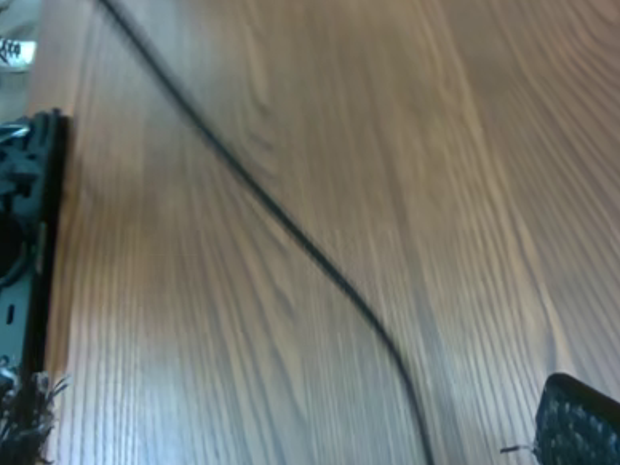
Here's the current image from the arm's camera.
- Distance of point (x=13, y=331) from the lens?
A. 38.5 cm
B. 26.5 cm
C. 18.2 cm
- A.
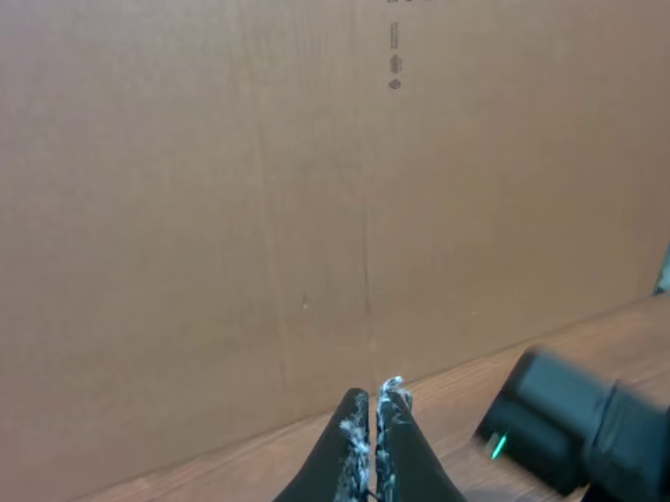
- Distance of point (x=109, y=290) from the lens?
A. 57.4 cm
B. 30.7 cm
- A.
